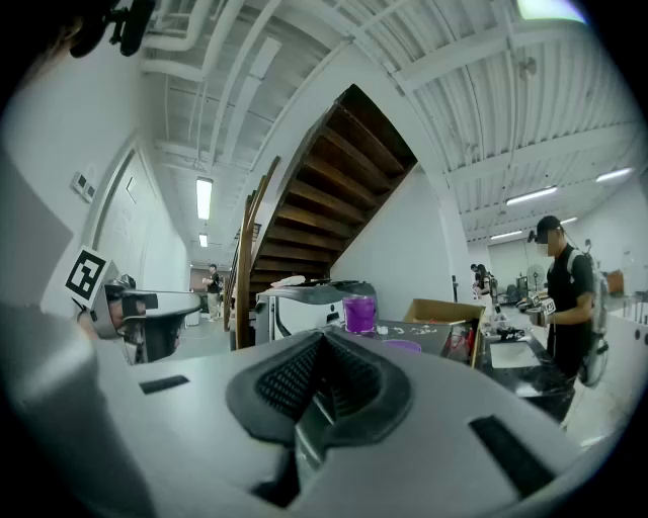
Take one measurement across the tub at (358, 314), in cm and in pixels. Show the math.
True size ≈ 15.3 cm
Opposite edges: (345, 314), (376, 314)
Size in pixels = 376 - 345 = 31 px
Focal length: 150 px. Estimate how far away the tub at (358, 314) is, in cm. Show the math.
Distance from the camera = focal length · true size / size in pixels = 150 · 15.3 / 31 = 74.0 cm
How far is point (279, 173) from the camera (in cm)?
149.2
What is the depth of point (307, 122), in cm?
101.7
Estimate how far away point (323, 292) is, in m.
1.058
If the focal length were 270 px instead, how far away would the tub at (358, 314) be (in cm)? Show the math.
Distance from the camera = focal length · true size / size in pixels = 270 · 15.3 / 31 = 133.3 cm
